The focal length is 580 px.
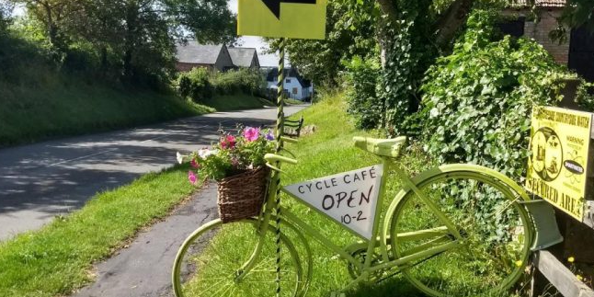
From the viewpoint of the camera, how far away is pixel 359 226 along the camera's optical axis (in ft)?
12.0

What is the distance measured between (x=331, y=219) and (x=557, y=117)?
4.81ft

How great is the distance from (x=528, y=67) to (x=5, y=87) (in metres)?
19.8

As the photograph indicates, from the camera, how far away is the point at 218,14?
35682 mm

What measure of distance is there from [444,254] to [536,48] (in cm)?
213

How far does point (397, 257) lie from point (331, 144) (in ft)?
29.9

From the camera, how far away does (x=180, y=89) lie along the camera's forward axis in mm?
41243

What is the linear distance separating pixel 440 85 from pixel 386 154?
2.46 metres

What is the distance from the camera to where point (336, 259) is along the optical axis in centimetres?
426

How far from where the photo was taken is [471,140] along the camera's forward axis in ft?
14.9

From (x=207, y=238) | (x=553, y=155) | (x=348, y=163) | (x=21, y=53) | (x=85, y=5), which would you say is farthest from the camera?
(x=85, y=5)

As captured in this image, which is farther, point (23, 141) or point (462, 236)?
point (23, 141)

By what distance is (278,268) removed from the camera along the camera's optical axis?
3.93 m

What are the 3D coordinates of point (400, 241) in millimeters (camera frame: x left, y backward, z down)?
(-672, -3737, 603)

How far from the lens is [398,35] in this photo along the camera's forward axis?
29.3 feet

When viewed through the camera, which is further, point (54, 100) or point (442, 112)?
point (54, 100)

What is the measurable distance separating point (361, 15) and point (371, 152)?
30.0 feet

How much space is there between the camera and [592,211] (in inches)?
113

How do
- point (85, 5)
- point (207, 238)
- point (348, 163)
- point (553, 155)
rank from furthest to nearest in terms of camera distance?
point (85, 5), point (348, 163), point (207, 238), point (553, 155)

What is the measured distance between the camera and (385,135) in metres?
9.94

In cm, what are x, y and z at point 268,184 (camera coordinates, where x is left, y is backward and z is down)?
(18, -368, 23)

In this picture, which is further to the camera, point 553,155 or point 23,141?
point 23,141

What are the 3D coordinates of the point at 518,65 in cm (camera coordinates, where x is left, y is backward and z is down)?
(-170, -441, -64)
